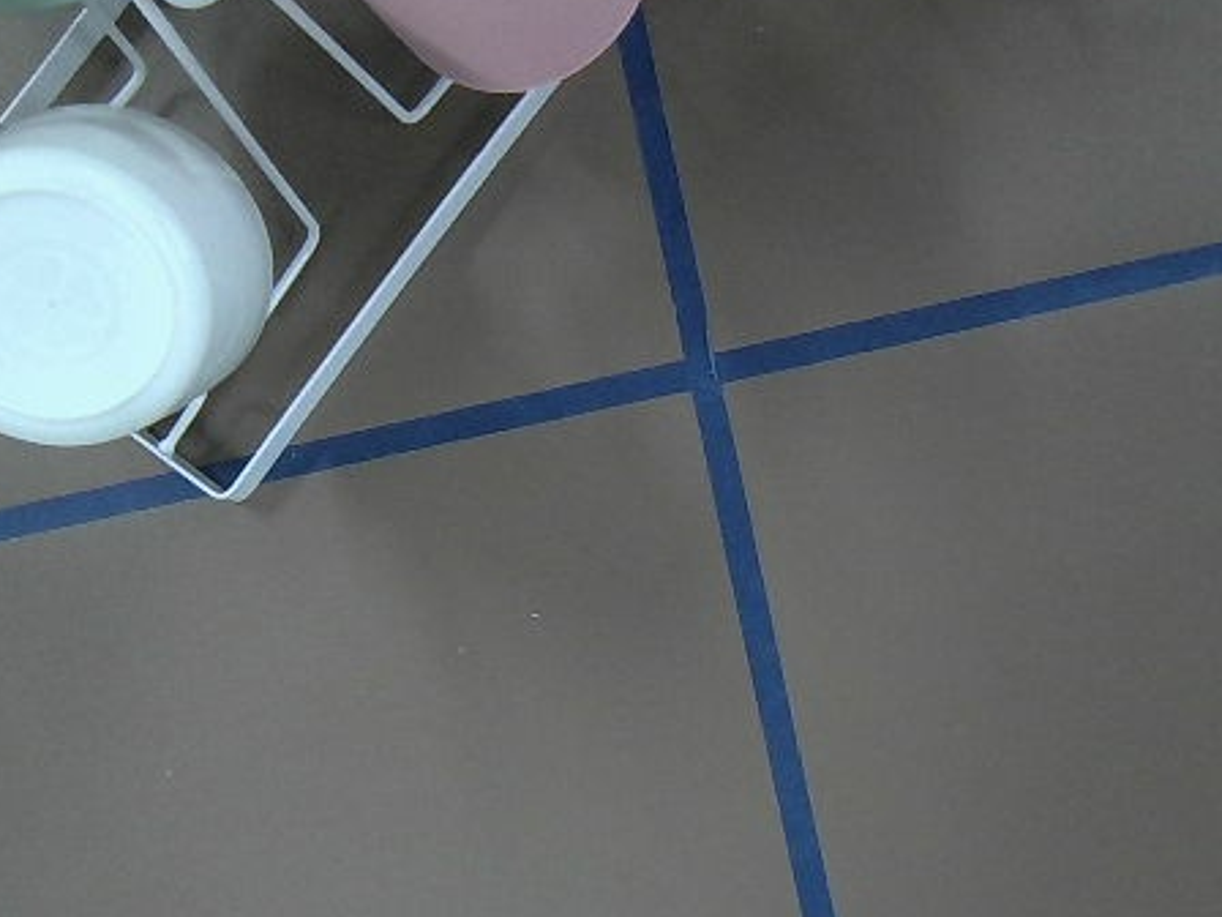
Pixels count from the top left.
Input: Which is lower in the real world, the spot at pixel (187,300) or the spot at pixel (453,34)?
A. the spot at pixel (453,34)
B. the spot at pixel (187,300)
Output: A.
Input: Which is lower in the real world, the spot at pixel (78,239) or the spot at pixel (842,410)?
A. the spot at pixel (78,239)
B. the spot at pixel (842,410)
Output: B.
